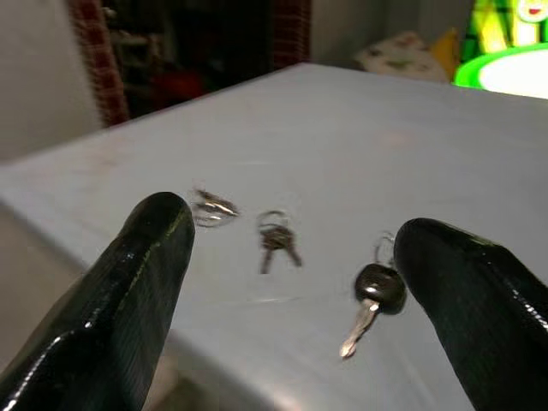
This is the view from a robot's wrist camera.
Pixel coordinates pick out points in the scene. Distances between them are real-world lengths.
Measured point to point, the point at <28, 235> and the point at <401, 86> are 0.815 m apart.
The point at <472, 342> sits 0.074 m from the camera.
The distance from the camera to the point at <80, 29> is 0.810 m.
